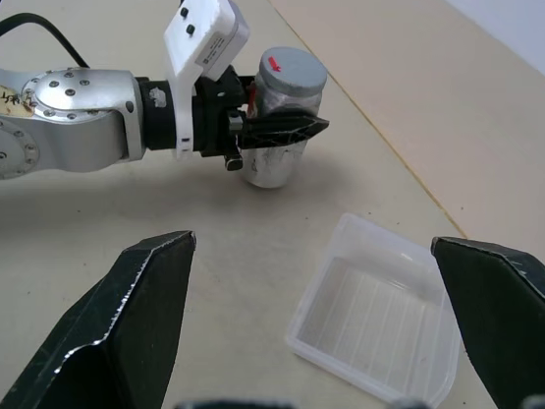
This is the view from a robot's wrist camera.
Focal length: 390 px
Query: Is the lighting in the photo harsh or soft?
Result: Soft and even
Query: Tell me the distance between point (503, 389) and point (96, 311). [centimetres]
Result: 7.6 cm
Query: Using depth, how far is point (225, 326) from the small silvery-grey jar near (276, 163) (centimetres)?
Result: 13.6 cm
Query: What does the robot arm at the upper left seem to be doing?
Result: It is gripping an object, perhaps to pick it up or move it.
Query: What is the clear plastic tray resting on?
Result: A pale, cream-coloured surface
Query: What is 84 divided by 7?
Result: 12
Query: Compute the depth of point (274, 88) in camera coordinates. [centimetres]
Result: 27.7 cm
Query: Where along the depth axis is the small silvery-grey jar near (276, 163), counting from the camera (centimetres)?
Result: 32.1 cm
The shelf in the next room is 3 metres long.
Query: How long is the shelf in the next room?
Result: 3 metres
